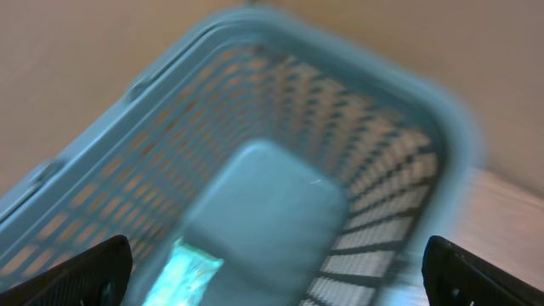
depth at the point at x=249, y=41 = 31.1 cm
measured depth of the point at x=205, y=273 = 40.4 cm
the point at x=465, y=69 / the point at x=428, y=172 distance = 26.9 cm
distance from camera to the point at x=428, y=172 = 25.6 cm
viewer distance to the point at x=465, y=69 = 42.2 cm
